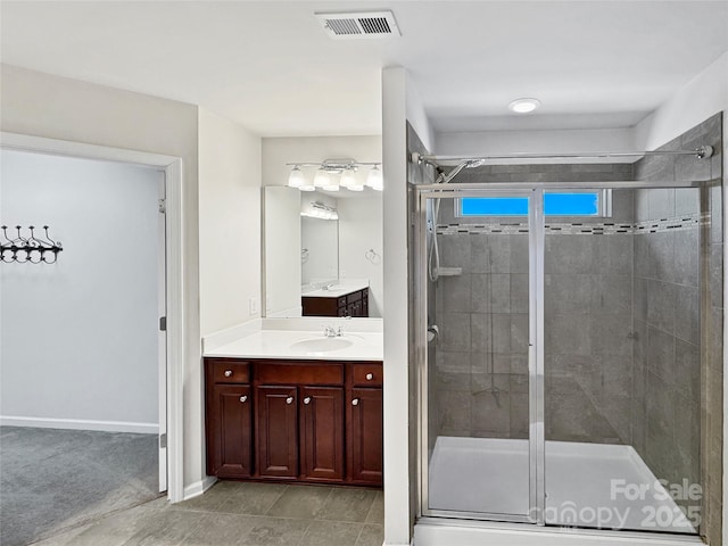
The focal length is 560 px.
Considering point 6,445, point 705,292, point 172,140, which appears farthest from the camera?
point 6,445

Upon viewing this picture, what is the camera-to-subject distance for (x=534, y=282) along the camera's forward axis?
2.84 meters

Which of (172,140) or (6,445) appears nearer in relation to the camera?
(172,140)

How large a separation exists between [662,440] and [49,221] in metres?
4.68

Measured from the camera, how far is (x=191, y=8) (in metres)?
2.05

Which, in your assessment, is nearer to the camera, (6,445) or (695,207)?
(695,207)

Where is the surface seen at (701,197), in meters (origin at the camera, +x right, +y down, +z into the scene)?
(1.66, -0.37, 2.74)

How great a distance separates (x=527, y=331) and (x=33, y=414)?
414cm

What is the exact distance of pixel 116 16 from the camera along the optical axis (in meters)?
2.13

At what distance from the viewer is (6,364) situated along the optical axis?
4738mm

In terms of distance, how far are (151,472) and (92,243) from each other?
196 cm

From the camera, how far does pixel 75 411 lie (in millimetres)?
4633

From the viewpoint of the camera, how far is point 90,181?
178 inches

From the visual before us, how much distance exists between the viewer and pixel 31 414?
4.70 meters

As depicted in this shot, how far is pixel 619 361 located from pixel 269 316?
2521 millimetres

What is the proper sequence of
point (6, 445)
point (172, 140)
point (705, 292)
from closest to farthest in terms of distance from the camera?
1. point (705, 292)
2. point (172, 140)
3. point (6, 445)

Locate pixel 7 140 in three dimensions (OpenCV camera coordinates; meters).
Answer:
(-1.68, -0.62, 2.64)

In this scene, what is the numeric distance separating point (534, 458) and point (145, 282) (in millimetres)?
3220

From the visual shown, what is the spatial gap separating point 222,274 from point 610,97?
261 cm

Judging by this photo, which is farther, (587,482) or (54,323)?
(54,323)

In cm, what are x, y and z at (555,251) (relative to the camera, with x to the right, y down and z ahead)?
(97, -11, 282)

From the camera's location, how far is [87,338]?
4617 mm

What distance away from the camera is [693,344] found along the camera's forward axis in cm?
280
